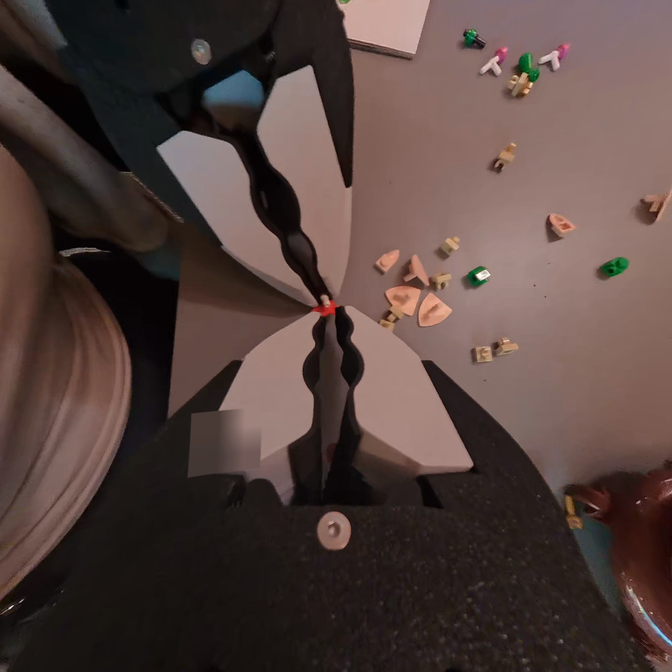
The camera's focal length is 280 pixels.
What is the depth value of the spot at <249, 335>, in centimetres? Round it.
Approximately 16cm
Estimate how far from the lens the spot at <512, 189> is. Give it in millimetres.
Approximately 170mm
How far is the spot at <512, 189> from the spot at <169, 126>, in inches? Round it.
Approximately 7in
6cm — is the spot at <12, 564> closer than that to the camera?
No
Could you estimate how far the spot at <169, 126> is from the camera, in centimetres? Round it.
Approximately 10cm
